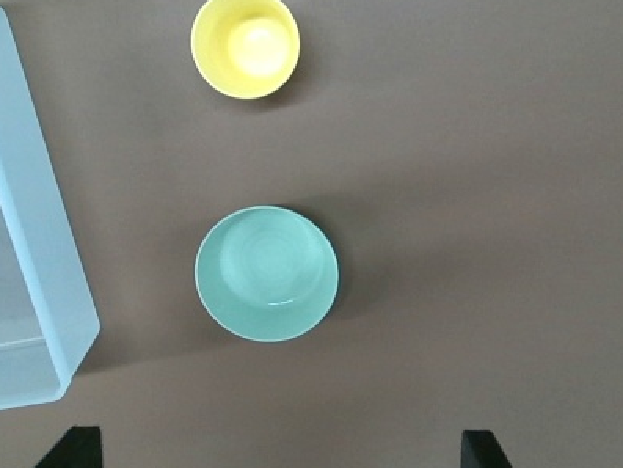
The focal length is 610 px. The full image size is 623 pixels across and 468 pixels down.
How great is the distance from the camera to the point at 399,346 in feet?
1.88

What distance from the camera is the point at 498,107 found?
1.670 ft

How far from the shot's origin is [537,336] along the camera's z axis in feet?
1.86

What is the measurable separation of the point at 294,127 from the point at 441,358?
0.26 metres

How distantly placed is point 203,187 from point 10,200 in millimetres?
155

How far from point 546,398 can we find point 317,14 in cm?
41.3

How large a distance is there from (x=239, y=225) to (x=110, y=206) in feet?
0.38

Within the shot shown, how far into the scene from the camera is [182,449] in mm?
611

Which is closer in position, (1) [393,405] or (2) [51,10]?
(2) [51,10]

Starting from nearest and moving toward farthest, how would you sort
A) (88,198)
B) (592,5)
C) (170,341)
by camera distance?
(592,5), (88,198), (170,341)

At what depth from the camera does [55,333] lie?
0.48 m

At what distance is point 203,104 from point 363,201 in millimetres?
162

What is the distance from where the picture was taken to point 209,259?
539 mm

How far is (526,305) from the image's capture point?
55.8 cm

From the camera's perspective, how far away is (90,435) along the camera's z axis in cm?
14.4

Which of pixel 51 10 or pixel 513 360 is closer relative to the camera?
pixel 51 10

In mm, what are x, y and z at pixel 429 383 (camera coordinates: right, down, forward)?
(112, 142, 582)

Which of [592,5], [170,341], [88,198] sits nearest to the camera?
[592,5]

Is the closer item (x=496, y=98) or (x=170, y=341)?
(x=496, y=98)

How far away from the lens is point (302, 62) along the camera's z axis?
1.655 ft

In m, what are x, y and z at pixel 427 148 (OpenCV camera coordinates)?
(0.100, -0.074, 0.521)

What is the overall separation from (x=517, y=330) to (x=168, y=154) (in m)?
0.35

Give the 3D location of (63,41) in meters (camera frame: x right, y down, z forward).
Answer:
(-0.208, -0.161, 0.505)
